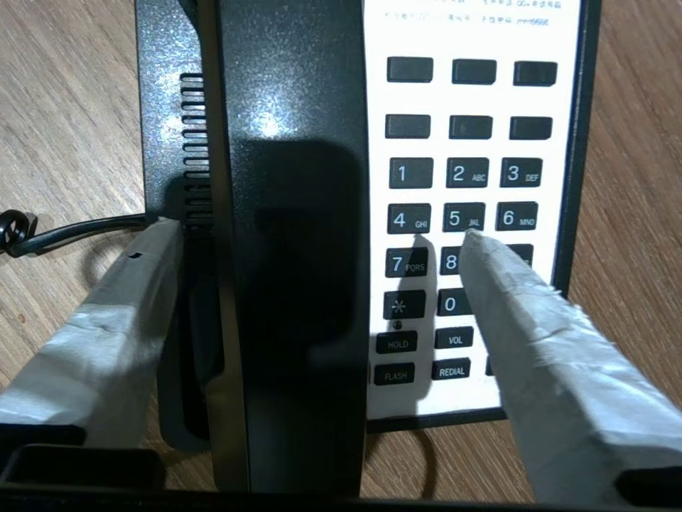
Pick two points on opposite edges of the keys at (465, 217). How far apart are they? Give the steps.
Physical span ≈ 1.3 cm
Edge pixels: (443, 217), (484, 217)
Span in the image = 484 - 443 = 41 px
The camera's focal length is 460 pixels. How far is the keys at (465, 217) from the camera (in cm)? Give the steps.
Depth = focal length × physical span / span in the image = 460 × 1.3 / 41 = 14.6 cm
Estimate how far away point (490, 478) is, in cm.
21.0
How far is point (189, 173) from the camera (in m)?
0.141
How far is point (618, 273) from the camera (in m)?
0.209
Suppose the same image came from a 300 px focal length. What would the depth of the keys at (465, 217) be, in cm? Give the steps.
Depth = focal length × physical span / span in the image = 300 × 1.3 / 41 = 9.5 cm
